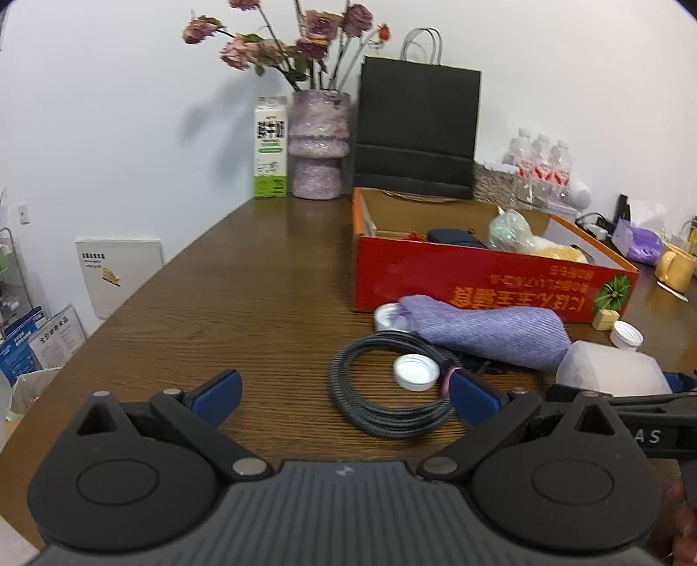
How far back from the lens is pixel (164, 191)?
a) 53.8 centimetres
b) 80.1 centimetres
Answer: b
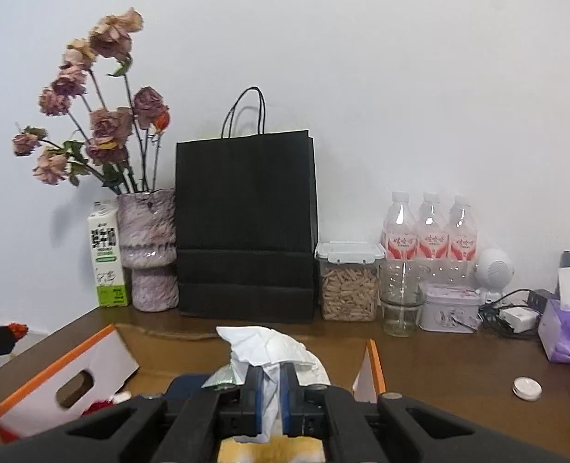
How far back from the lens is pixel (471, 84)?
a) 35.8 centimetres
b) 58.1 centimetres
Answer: b
